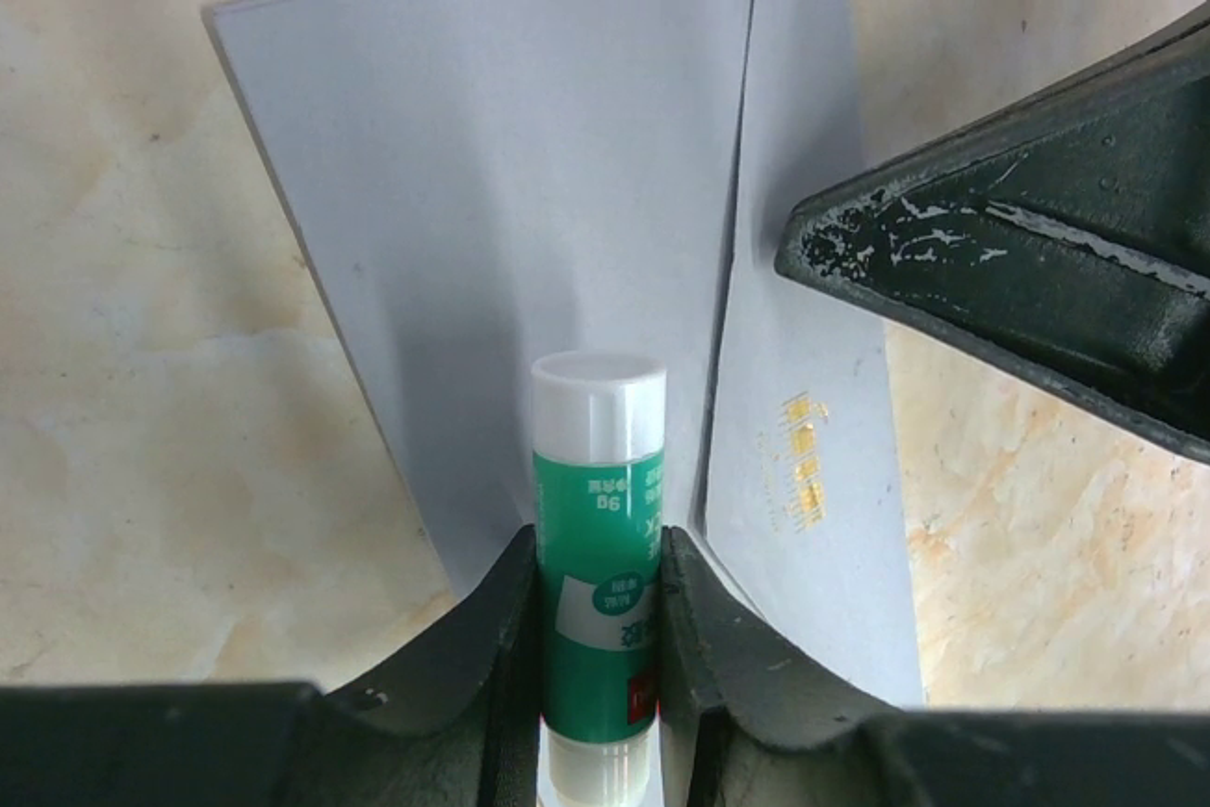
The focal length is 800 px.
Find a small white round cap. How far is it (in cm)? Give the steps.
Position in the image: (598, 390)
Edges: (531, 408), (663, 408)
Apparent size = 663 − 531 = 132 px
Actual size ≈ 1.8 cm
Depth = focal length × actual size ÷ apparent size = 800 × 1.8 ÷ 132 = 10.9 cm
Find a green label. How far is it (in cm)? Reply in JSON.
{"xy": [598, 501], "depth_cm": 11.2}
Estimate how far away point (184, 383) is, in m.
0.118
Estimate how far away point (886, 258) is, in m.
0.143
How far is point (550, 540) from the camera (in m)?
0.118
